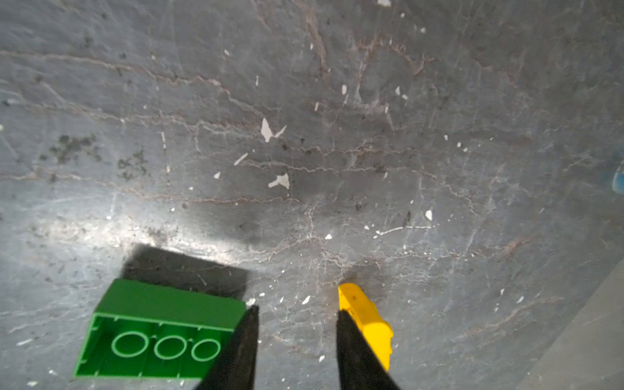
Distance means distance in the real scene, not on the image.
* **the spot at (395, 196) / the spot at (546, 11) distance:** 0.13 m.
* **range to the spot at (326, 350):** 0.17 m.
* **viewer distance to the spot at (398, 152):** 0.13 m.
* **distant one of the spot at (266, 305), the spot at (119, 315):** The spot at (266, 305).
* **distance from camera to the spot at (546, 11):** 0.13 m.
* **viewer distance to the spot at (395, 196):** 0.14 m.
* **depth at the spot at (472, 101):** 0.13 m.
